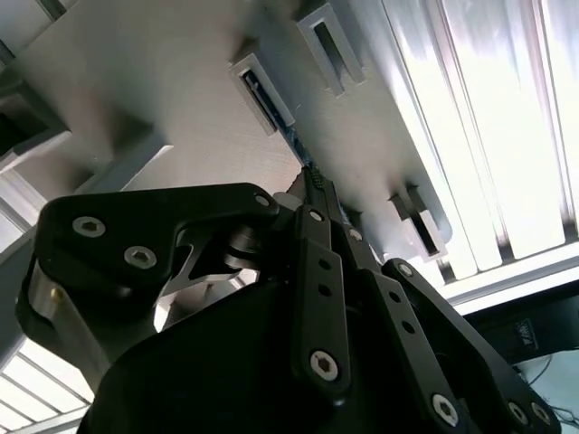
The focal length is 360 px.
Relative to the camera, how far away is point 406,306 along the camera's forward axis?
0.309 feet

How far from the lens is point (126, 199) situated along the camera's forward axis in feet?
0.292

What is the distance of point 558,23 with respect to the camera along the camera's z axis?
0.165 meters

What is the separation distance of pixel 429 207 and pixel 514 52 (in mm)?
89

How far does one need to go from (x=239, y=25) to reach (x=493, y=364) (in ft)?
0.543

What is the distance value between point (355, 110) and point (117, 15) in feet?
0.405

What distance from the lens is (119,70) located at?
179mm

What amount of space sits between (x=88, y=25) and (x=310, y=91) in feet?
0.365

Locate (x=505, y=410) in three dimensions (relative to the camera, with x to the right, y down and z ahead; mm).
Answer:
(47, 42, 77)

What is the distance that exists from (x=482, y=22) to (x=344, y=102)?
0.072m

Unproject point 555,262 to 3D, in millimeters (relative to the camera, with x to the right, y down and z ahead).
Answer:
(180, 33, 239)

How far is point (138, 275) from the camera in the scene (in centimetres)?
7.2

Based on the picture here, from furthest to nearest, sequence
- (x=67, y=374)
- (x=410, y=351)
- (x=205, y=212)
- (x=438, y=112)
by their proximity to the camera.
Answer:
1. (x=67, y=374)
2. (x=438, y=112)
3. (x=205, y=212)
4. (x=410, y=351)

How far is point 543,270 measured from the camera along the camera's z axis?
24.4 cm

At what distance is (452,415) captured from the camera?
0.065m

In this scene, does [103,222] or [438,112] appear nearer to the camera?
[103,222]

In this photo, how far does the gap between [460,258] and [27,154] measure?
0.258m

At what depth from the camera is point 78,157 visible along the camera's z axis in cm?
20.4

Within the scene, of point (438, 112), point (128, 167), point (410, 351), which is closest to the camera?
point (410, 351)

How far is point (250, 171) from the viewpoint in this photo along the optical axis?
0.205 metres

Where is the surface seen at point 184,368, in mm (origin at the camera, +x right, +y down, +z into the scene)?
(-18, 26, 61)

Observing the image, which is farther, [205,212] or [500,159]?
[500,159]

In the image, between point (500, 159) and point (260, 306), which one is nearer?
point (260, 306)
